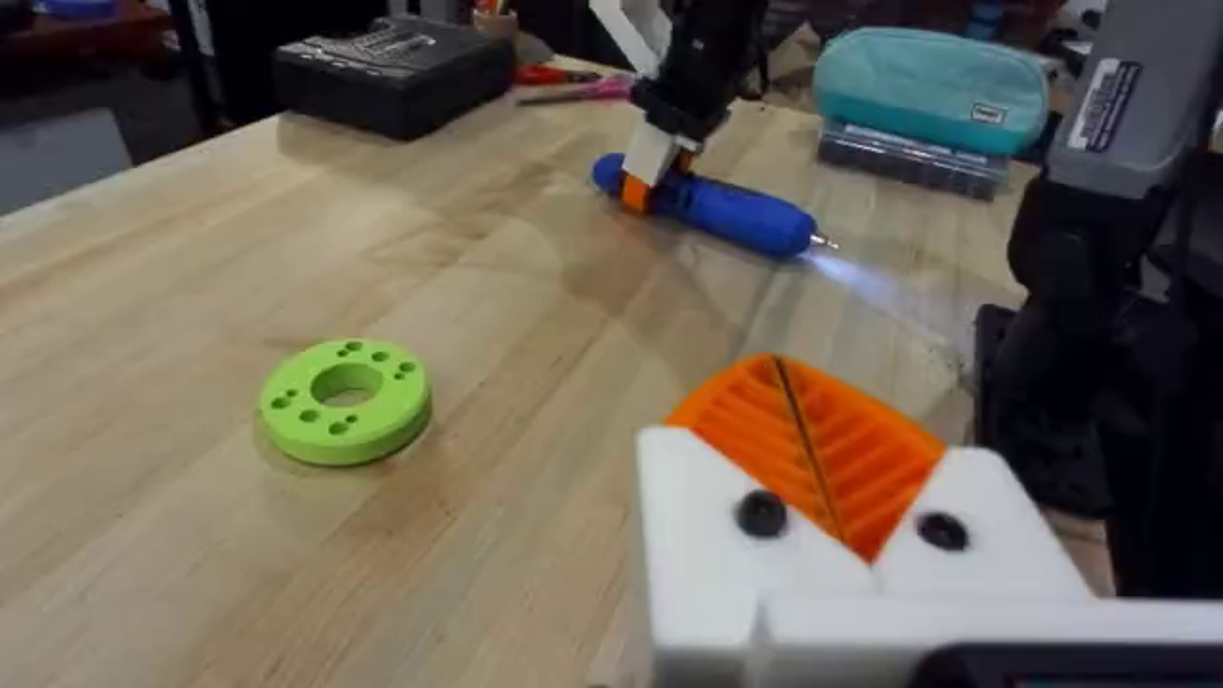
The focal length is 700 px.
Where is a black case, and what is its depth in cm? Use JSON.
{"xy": [392, 79], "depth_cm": 67.3}
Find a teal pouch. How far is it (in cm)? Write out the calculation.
Pixel: (944, 88)
Opposite edges: (819, 62), (1046, 111)
Size in pixels = sqrt((1046 - 819)^2 + (111 - 62)^2) = 232 px
Physical size: about 24.1 cm
Depth = focal length * physical size / size in pixels = 700 * 24.1 / 232 = 72.7 cm
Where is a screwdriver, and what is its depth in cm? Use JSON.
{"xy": [746, 216], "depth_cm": 58.1}
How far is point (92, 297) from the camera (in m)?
0.459
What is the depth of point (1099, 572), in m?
0.359
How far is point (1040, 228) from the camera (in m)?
0.378
